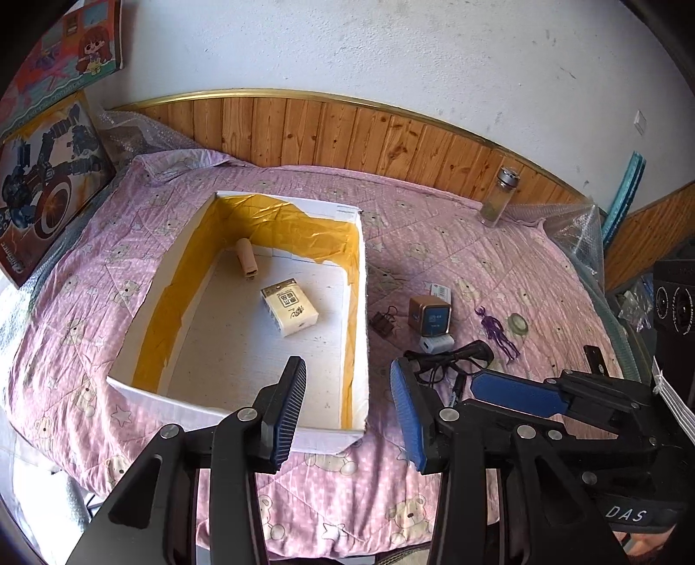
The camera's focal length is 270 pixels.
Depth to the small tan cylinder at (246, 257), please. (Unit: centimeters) roughly 39.1 centimeters
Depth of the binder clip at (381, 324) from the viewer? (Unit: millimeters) roughly 389 millimeters
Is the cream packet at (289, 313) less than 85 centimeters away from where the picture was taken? yes
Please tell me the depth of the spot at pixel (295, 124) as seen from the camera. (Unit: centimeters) roughly 59.9 centimeters
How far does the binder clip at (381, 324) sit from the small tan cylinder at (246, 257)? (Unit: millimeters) roughly 229 millimeters
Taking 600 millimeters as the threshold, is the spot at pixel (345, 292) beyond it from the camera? no
